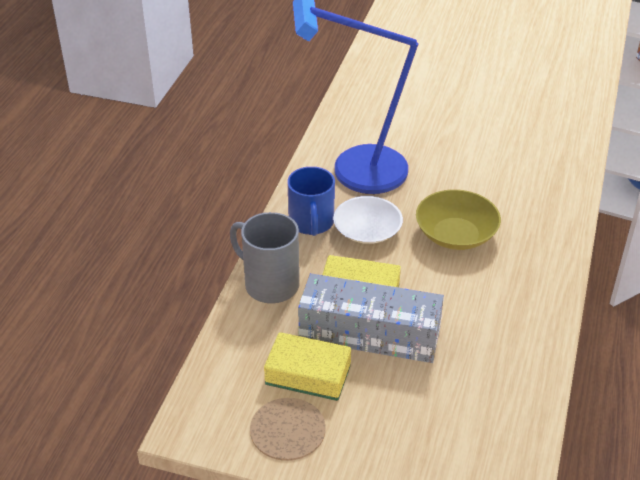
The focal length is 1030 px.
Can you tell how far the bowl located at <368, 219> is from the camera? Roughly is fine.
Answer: The bowl located at <368, 219> appears at a camera distance of 166 centimetres.
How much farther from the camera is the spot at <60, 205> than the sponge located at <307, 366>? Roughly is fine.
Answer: Along the optical axis, the spot at <60, 205> is offset behind the sponge located at <307, 366> by 171 centimetres.
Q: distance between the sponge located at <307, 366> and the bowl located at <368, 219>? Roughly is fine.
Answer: The distance of the sponge located at <307, 366> from the bowl located at <368, 219> is about 35 centimetres.
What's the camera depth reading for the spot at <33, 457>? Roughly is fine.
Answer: Along the camera's viewing axis, the spot at <33, 457> is 242 centimetres out.
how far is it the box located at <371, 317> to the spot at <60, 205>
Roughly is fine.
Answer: distance from the box located at <371, 317> to the spot at <60, 205> is roughly 190 centimetres
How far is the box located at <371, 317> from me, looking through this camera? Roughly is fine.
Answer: The box located at <371, 317> has a depth from the camera of 141 centimetres.
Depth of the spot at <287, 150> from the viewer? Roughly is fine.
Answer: The spot at <287, 150> appears at a camera distance of 329 centimetres.
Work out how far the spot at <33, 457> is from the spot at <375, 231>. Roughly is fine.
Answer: The real-world distance between the spot at <33, 457> and the spot at <375, 231> is approximately 121 centimetres.
